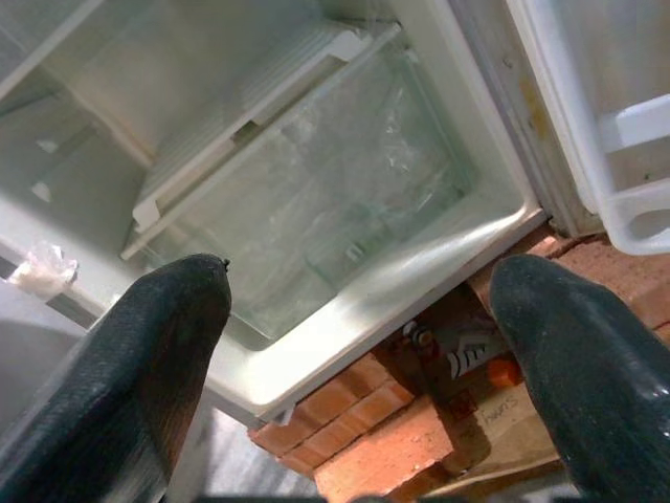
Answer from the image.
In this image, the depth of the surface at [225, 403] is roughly 0.504 m.
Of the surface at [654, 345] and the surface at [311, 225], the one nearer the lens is the surface at [654, 345].
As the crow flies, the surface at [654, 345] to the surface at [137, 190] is 0.628 m.
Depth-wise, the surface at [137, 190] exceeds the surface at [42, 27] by 0.233 m.
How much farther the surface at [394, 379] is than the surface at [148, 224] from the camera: 0.120 m.
